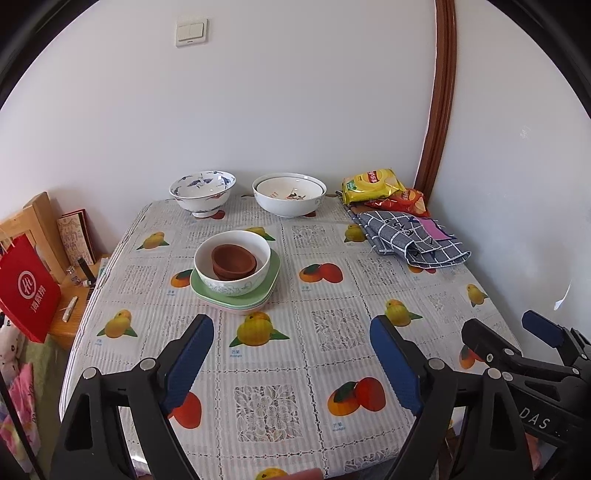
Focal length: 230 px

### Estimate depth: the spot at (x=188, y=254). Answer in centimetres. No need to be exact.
45 cm

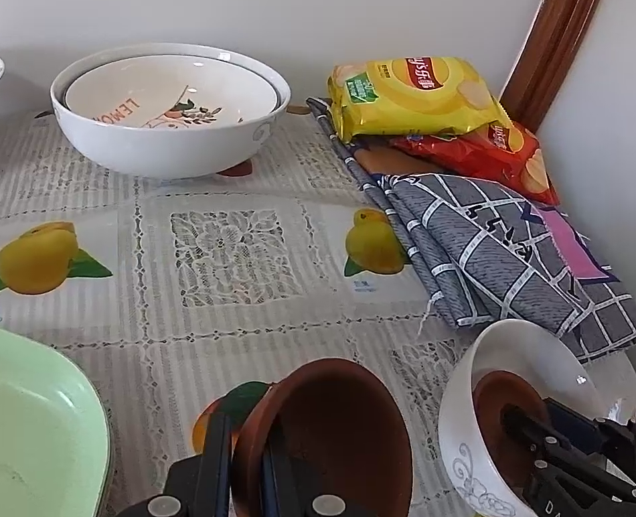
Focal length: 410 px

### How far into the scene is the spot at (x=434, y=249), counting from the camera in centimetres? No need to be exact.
30 cm

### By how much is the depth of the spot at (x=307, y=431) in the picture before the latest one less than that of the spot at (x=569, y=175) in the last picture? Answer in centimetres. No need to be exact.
33 cm

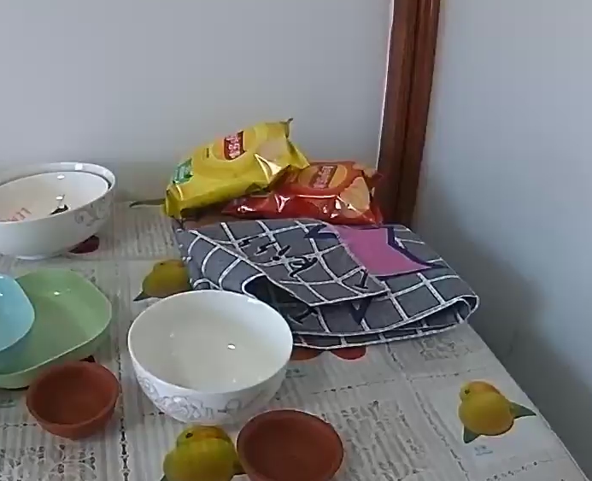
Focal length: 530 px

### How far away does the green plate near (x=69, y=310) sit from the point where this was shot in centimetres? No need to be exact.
48 cm

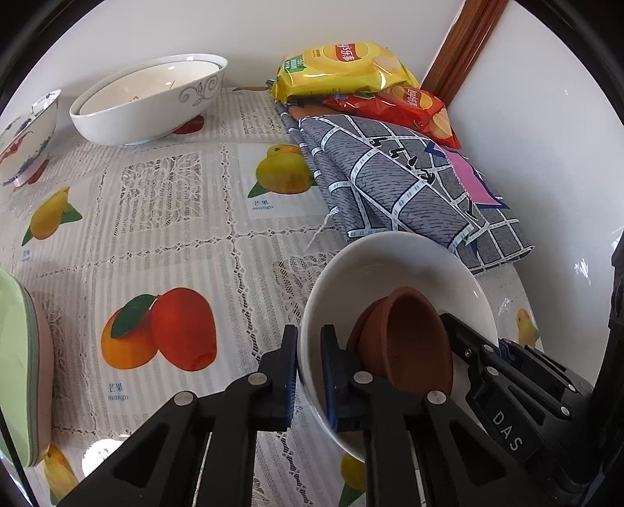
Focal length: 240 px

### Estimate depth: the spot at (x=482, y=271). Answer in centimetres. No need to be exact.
21 cm

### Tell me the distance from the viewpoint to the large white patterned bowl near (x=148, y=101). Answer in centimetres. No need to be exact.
13 cm

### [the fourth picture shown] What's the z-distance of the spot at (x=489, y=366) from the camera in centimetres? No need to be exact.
9 cm

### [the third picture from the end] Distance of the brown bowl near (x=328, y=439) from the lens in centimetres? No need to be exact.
13 cm

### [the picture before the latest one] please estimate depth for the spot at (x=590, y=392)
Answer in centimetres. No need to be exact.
51 cm

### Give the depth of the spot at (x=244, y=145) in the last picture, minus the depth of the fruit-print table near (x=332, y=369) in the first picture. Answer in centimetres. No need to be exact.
-8 cm

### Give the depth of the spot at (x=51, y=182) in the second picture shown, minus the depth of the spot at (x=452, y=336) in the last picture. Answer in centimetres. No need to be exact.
15 cm

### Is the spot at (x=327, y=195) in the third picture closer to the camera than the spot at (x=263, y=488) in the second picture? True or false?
false

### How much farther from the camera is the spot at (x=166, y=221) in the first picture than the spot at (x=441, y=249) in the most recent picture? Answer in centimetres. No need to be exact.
41 cm

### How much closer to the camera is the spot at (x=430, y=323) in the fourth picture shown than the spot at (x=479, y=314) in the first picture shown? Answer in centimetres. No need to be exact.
23 cm

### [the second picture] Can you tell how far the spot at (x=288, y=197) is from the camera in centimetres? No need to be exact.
33 cm

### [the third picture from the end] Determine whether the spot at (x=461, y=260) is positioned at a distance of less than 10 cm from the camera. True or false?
false

